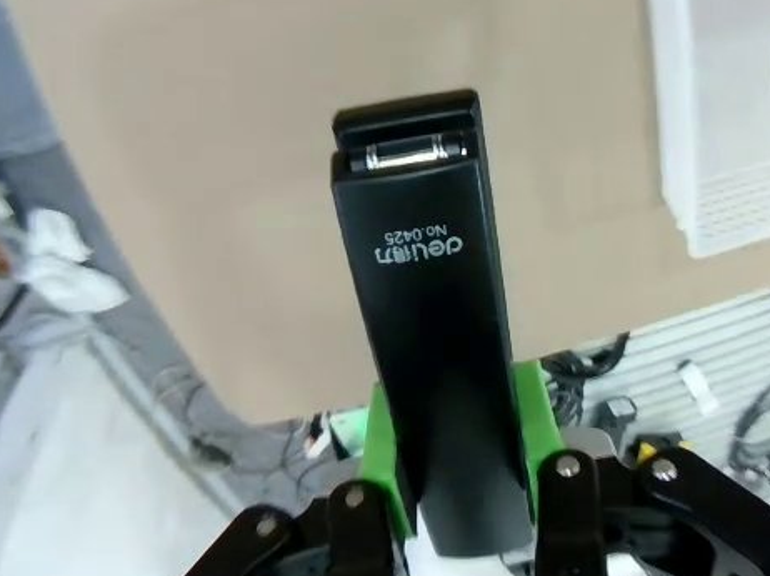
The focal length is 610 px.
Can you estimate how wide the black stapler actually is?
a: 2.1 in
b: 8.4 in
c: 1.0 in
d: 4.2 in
c
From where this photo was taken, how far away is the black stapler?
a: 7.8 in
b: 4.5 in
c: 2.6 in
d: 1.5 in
b
